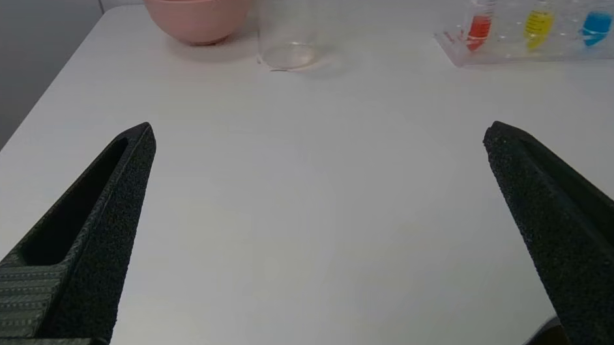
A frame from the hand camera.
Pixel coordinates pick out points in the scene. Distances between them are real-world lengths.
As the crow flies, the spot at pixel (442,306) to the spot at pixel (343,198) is 112 mm.
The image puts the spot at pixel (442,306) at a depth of 283 mm.
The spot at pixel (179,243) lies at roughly 321 mm from the camera.
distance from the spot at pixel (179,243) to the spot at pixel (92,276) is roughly 252 mm
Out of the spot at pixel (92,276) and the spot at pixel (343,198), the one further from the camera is the spot at pixel (343,198).
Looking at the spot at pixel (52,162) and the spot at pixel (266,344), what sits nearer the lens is the spot at pixel (266,344).
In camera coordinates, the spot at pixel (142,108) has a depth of 448 mm.
